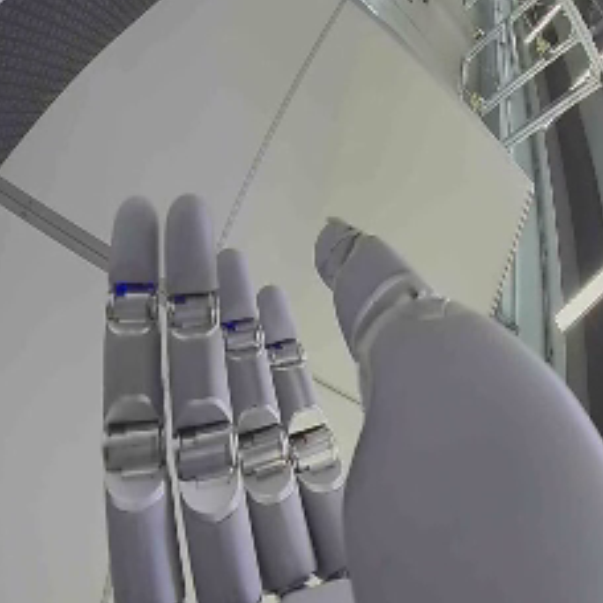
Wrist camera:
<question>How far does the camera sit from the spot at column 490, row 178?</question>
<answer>Roughly 1.290 m</answer>
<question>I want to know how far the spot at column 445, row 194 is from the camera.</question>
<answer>Roughly 1.250 m</answer>
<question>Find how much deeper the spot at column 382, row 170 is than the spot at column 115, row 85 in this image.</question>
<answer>Roughly 0.207 m</answer>
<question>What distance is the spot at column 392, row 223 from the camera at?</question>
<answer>Roughly 1.215 m</answer>
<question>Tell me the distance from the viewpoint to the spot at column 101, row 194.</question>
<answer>Roughly 1.006 m</answer>
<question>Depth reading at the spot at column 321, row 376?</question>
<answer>Roughly 1.146 m</answer>
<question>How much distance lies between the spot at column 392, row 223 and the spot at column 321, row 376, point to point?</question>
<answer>Roughly 0.490 m</answer>
